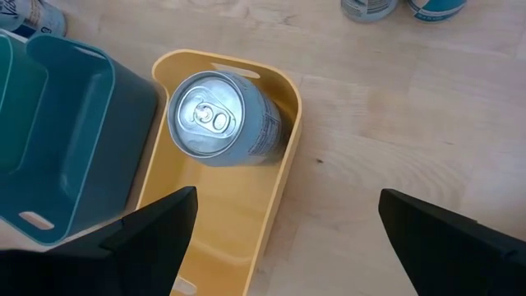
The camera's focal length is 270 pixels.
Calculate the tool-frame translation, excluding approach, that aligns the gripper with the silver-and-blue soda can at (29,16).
left by 311 millimetres, up by 96 millimetres
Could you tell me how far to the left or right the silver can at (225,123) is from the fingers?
left by 34 millimetres
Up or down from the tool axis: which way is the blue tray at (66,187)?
down
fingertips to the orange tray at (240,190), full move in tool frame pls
left by 36 millimetres, down by 85 millimetres, forward by 157 millimetres
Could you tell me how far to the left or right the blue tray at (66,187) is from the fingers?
left by 277 millimetres
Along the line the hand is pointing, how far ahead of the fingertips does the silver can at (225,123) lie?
61 millimetres
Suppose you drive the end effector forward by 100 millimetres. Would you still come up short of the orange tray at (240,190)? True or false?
true
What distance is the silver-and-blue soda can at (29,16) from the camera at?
339 millimetres
